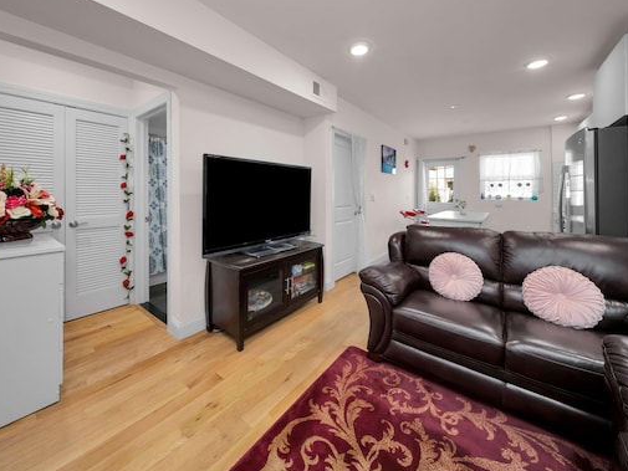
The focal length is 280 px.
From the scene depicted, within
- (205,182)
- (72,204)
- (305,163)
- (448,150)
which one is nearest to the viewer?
(205,182)

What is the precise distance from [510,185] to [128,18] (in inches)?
261

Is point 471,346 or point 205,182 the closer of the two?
point 471,346

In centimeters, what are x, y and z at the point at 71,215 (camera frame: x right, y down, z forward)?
(-231, -19, 259)

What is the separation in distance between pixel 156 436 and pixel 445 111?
513 centimetres

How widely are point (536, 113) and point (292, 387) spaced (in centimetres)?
551

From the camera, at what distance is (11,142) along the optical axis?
221 centimetres

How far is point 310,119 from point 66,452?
11.5 ft

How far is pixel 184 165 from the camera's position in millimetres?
2338

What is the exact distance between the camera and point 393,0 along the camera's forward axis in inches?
74.8

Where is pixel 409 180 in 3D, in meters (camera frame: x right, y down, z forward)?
(2.12, -1.24, 6.32)

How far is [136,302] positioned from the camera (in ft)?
10.1

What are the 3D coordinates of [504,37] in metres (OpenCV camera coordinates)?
(1.61, -1.69, 2.41)

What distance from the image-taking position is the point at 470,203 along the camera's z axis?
20.3 feet

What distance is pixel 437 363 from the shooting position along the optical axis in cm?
182

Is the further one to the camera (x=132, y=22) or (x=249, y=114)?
(x=249, y=114)

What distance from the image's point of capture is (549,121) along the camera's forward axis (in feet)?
16.7

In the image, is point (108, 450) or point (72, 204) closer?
point (108, 450)

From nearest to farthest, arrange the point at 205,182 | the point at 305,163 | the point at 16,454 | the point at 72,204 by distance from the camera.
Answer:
1. the point at 16,454
2. the point at 205,182
3. the point at 72,204
4. the point at 305,163

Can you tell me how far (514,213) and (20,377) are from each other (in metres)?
7.27

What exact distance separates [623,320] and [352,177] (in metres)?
3.19

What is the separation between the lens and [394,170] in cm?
545

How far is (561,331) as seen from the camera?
163 centimetres
